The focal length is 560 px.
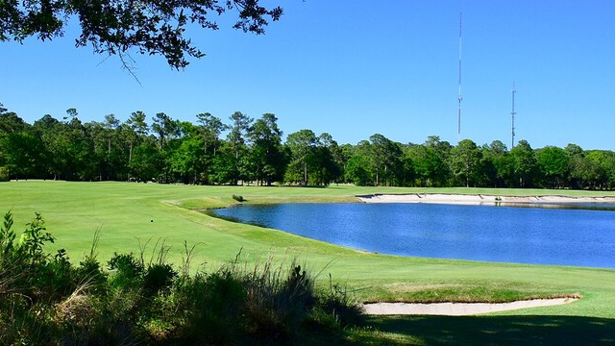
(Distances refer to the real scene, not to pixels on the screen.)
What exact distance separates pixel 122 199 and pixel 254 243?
27.7 meters

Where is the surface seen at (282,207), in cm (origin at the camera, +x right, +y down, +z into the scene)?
(-293, 382, 6257)

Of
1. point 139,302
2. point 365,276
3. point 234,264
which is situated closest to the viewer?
point 139,302

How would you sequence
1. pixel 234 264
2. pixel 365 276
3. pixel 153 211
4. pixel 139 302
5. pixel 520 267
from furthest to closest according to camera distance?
pixel 153 211 > pixel 520 267 > pixel 365 276 > pixel 234 264 > pixel 139 302

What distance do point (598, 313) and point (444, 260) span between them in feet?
40.5

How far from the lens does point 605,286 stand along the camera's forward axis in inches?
592

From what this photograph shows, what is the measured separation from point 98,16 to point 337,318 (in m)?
4.45

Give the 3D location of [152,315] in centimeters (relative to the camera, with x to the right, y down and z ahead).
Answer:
(-162, 149, 576)

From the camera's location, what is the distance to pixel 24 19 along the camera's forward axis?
232 inches

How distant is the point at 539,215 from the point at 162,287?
198 ft

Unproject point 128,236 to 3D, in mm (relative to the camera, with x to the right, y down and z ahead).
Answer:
(-7786, 2771, 23805)

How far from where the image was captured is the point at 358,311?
770 centimetres

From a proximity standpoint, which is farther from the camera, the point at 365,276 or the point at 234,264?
the point at 365,276

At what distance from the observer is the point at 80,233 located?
24620 mm

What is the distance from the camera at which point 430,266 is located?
1997cm

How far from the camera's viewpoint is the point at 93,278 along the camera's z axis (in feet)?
20.1

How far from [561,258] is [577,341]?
24936 millimetres

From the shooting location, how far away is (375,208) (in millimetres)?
67575

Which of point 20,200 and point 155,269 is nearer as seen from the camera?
point 155,269

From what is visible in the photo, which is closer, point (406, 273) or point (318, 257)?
point (406, 273)

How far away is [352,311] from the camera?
7545 millimetres

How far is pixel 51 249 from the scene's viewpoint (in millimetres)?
17728

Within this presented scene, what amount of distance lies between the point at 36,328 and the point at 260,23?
4611mm
